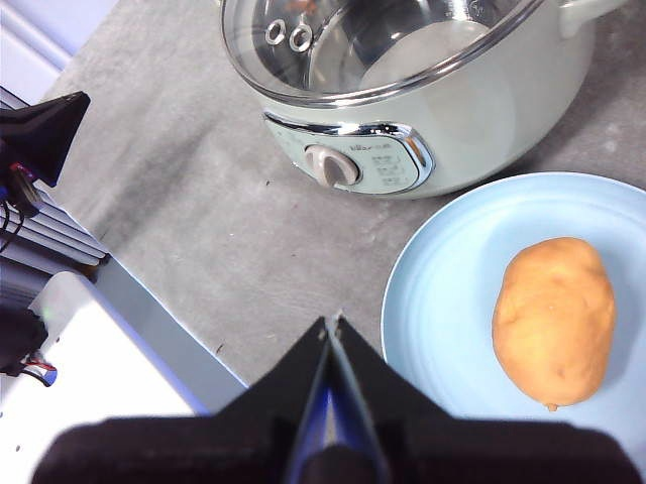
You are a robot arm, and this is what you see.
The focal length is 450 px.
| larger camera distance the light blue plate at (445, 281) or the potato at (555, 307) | the light blue plate |
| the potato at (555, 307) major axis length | 0.094 m |
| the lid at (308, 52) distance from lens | 0.383 m |
